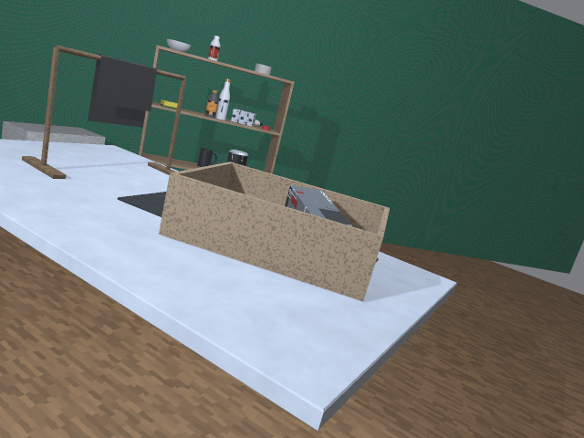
Of point (57, 372) and point (268, 158), the one nearer the lens is point (57, 372).
From where the picture was taken, point (92, 110) is about 1.171 metres away.
Point (102, 74) is at a depth of 1.136 metres.
The scene depth at point (164, 261) is 0.766 metres.
The camera is separated from point (268, 162) by 2.905 metres.
The z-distance from the camera to point (318, 365) is 0.575 metres.
